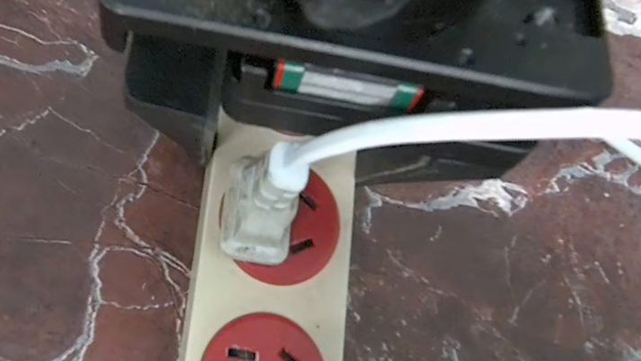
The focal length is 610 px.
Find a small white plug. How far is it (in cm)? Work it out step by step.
Pixel: (265, 188)
Endpoints: (227, 192), (297, 210)
Apparent size = √((297 - 227)² + (210 - 192)²) = 72 px
True size ≈ 2.0 cm
Distance = focal length × true size / apparent size = 610 × 2.0 / 72 = 16.9 cm
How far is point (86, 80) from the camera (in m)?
0.22
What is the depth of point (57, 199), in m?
0.21
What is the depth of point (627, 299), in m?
0.23
